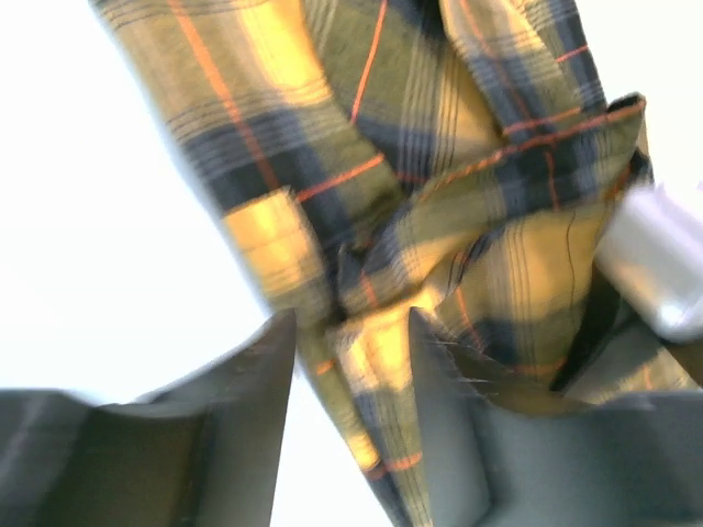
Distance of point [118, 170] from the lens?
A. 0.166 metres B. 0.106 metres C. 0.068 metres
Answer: A.
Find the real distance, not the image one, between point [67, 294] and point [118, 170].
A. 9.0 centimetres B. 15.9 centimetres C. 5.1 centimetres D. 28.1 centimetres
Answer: C.
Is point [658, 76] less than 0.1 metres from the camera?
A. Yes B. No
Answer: B.
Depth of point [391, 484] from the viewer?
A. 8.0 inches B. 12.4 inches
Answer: A.
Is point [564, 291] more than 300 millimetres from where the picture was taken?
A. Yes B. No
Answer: B.
